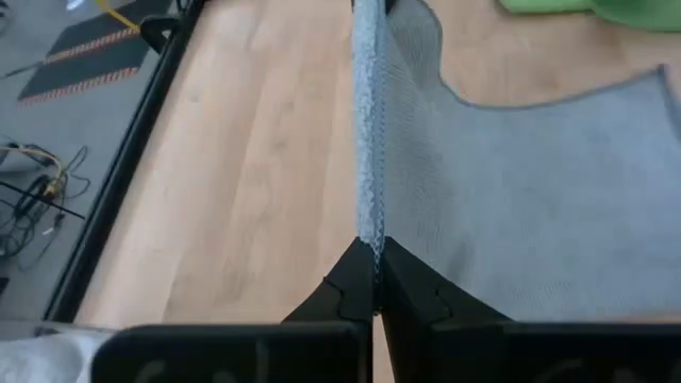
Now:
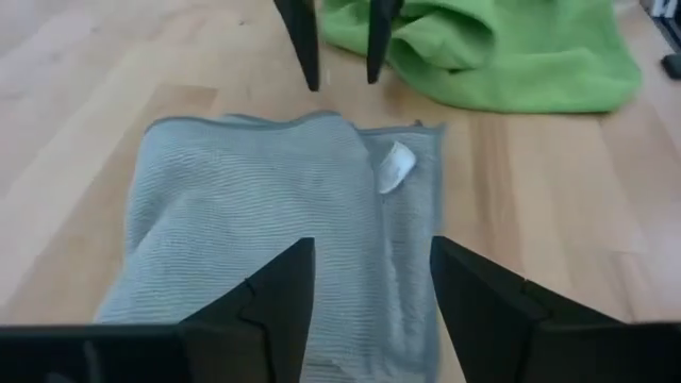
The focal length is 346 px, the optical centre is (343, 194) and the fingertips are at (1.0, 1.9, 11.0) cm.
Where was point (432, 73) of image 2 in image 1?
[647, 3]
